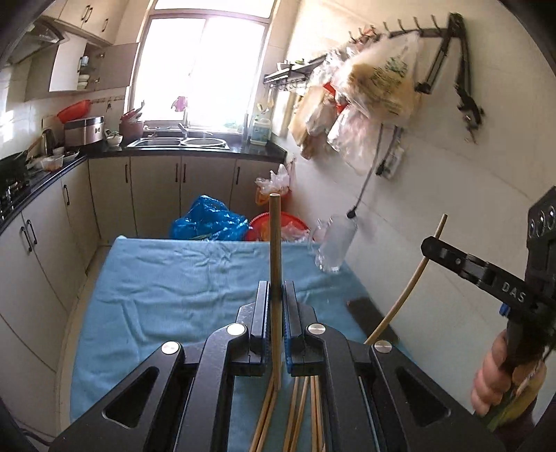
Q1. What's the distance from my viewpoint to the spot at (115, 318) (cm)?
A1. 31.1

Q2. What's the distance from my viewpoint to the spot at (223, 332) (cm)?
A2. 7.7

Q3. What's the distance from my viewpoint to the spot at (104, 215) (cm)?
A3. 123.2

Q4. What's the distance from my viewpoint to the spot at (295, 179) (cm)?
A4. 130.3

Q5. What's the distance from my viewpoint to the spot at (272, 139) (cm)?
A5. 167.7

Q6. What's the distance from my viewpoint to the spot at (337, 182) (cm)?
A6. 91.1

